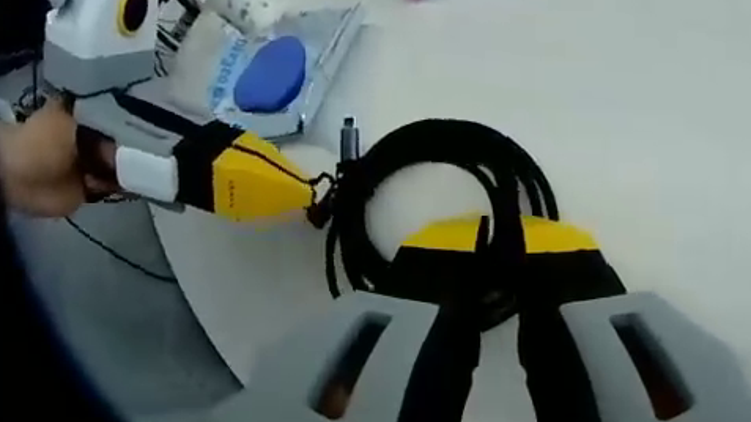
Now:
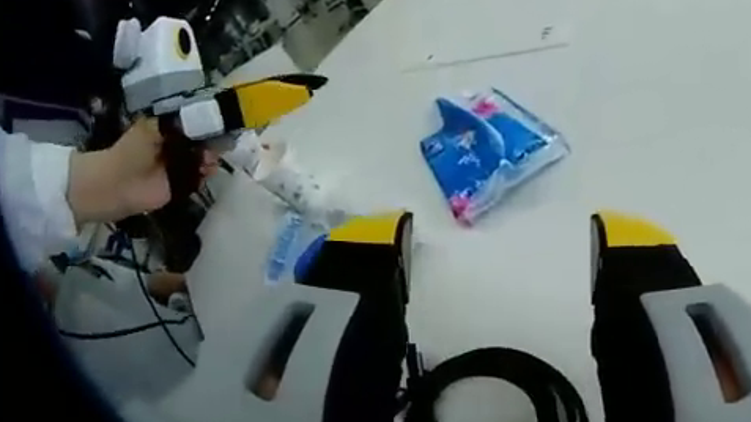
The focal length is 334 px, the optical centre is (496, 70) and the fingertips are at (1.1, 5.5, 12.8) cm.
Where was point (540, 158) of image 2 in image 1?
out of view
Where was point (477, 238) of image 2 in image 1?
[428, 8]
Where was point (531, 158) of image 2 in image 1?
out of view
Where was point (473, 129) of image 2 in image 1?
out of view
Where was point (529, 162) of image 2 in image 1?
out of view
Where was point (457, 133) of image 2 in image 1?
out of view
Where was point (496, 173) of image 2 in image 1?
out of view
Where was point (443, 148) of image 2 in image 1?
out of view
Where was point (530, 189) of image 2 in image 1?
out of view
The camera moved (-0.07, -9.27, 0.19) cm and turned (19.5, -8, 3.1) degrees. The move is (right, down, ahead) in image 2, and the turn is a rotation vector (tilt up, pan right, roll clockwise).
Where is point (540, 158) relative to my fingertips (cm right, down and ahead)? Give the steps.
Match in image 1: out of view, so can't triangulate
Estimated depth ≈ 25.3 cm
Right of the camera ≈ 3.5 cm
Down from the camera ≈ 6.8 cm
Offset = (right, down, depth) − fingertips = (3.5, 6.8, 25.3) − (1.1, 5.5, 12.8) = (2.4, 1.3, 12.5) cm
Is that point where the fingertips would close? no
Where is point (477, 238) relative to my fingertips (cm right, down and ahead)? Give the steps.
Match in image 1: (428, 8)
Lens distortion: too large to triangulate
Estimated depth ≈ 23.5 cm
Right of the camera ≈ -1.4 cm
Down from the camera ≈ 13.0 cm
Offset = (right, down, depth) − fingertips = (-1.4, 13.0, 23.5) − (1.1, 5.5, 12.8) = (-2.5, 7.5, 10.7) cm
Is that point where the fingertips would close? no
